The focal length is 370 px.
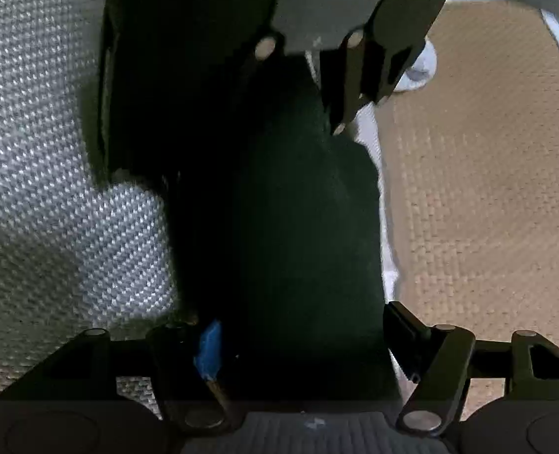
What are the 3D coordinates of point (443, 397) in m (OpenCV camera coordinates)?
(0.030, 0.032, 0.058)

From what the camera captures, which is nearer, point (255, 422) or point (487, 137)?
point (255, 422)

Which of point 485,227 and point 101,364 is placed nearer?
point 101,364

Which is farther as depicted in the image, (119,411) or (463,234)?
(463,234)

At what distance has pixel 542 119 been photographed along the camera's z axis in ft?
1.795

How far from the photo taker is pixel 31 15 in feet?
0.297

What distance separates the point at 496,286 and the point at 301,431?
57.8 centimetres

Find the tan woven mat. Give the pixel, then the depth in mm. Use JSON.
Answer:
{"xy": [500, 196], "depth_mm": 548}

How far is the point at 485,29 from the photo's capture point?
63.4 centimetres

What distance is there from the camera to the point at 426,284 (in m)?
0.555

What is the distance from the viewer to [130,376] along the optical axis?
7.7 centimetres

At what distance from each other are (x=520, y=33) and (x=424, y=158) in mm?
405

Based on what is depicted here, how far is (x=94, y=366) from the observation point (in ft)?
0.223

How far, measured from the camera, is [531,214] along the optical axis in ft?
1.704

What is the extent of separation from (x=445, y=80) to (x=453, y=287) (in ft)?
1.333

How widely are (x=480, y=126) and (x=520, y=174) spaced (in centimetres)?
11.9

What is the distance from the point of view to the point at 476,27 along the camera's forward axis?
0.643 m

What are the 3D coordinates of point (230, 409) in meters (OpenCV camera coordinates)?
(-0.009, 0.031, 0.058)
